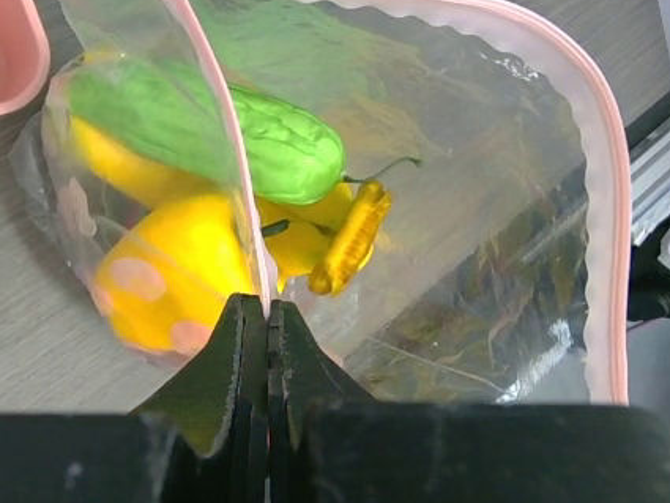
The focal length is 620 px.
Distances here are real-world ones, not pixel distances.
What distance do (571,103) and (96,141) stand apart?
0.183m

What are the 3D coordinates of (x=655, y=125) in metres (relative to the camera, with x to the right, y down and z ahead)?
(0.378, -0.150, 0.763)

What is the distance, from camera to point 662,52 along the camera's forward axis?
0.724m

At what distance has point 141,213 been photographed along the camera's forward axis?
0.254 metres

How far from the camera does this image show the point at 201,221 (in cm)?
25.0

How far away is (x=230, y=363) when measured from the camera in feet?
0.332

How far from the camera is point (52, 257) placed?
1.223 feet

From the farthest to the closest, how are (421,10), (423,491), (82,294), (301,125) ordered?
1. (82,294)
2. (301,125)
3. (421,10)
4. (423,491)

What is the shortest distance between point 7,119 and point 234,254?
197 mm

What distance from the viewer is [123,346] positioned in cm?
40.6

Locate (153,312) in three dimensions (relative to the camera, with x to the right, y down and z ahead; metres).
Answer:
(-0.081, 0.027, 0.269)

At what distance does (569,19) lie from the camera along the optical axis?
62.5cm

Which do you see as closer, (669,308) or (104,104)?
(104,104)

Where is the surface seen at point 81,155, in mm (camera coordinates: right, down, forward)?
(-109, -41, 256)

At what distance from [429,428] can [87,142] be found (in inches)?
9.90

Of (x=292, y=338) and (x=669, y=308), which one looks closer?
(x=292, y=338)

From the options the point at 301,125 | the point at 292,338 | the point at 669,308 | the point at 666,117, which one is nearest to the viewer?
the point at 292,338

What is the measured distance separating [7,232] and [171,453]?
371 millimetres

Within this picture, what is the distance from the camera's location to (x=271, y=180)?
24.8 cm

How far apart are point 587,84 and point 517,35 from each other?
0.076 ft

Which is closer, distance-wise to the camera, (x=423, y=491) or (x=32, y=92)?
(x=423, y=491)

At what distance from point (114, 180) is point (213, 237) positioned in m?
0.050

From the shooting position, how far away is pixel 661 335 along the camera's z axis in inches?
31.04
